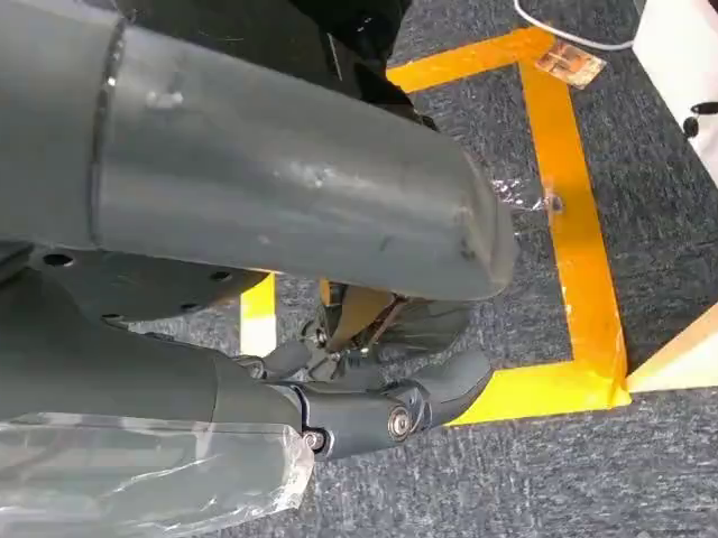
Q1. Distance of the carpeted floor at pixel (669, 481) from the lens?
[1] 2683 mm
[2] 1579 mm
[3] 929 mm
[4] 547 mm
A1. 4

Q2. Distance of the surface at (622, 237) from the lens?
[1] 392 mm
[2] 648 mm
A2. 2

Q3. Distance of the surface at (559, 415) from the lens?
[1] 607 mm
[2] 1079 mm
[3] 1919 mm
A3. 1

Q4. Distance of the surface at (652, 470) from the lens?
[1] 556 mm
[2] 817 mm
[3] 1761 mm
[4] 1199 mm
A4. 1

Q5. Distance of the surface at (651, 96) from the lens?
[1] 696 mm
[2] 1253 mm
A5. 1

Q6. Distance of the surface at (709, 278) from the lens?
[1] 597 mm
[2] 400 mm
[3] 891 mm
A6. 1

